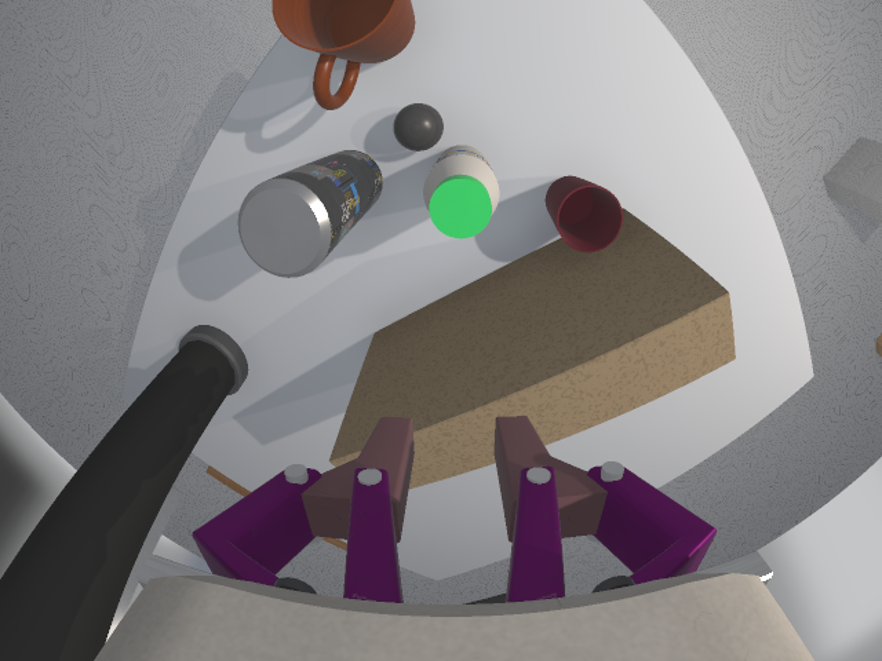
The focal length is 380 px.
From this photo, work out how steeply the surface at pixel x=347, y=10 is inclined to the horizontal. 1°.
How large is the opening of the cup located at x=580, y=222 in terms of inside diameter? 45 mm.
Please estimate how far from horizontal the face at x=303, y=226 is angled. 0°.
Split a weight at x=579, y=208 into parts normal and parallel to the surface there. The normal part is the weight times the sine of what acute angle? 90°.
